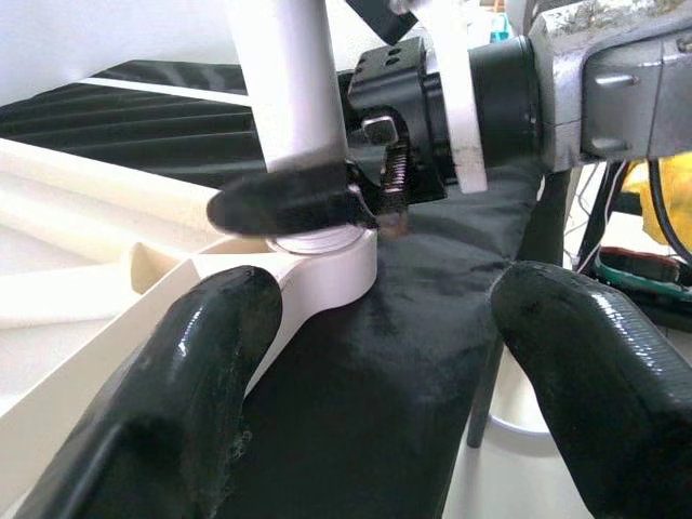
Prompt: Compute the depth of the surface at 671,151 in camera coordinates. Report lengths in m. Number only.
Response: 0.14

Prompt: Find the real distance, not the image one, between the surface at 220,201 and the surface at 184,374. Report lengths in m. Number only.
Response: 0.13

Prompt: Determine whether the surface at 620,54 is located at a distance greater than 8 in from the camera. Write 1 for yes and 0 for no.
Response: 0

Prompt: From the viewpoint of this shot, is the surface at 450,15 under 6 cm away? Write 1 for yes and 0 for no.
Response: 0

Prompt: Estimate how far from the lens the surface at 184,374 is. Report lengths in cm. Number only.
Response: 6

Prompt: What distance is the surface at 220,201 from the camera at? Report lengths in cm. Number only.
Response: 19

